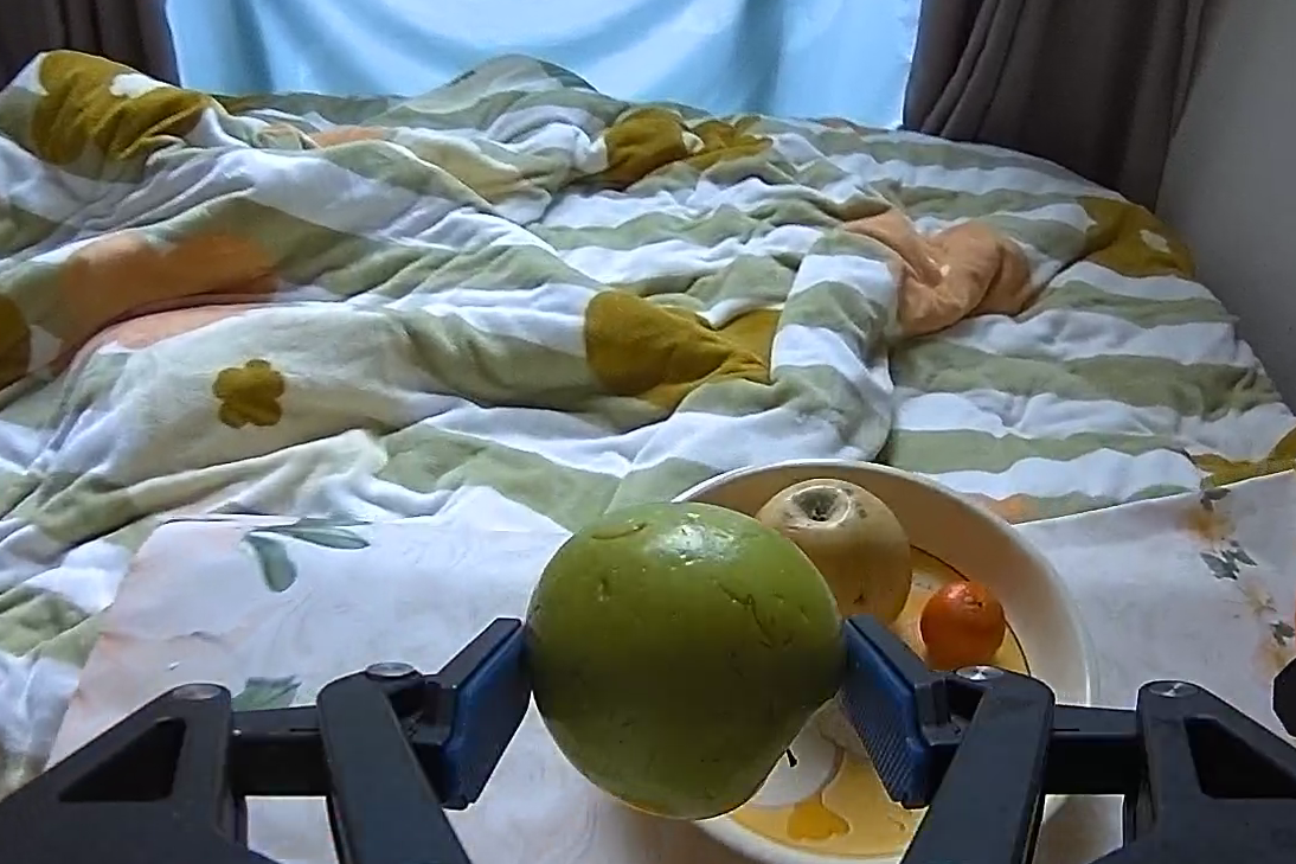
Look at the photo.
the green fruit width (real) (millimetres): 45
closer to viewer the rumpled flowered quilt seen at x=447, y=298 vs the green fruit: green fruit
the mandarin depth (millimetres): 324
